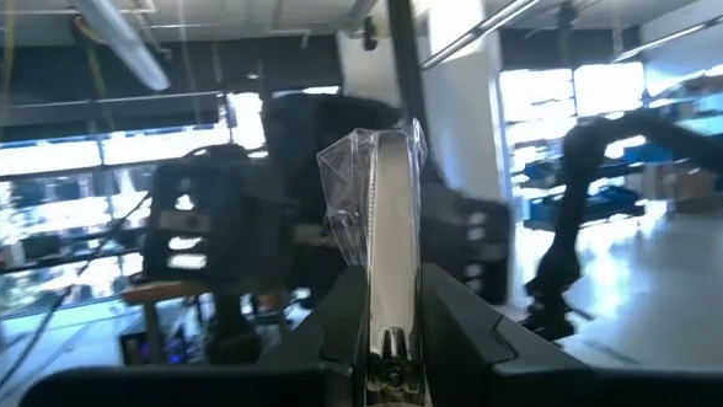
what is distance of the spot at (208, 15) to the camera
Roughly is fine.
155 in
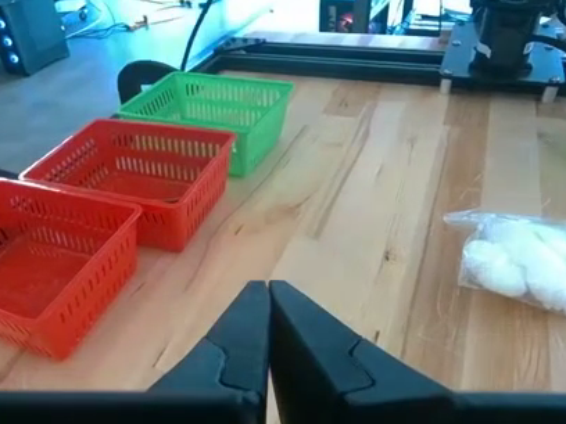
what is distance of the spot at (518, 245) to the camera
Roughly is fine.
12 in
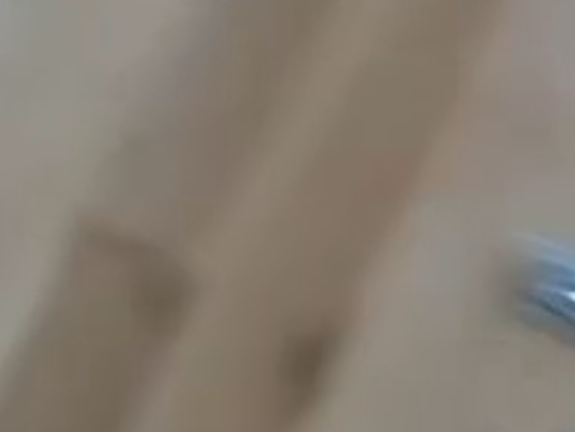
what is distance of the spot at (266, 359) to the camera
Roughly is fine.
10 in
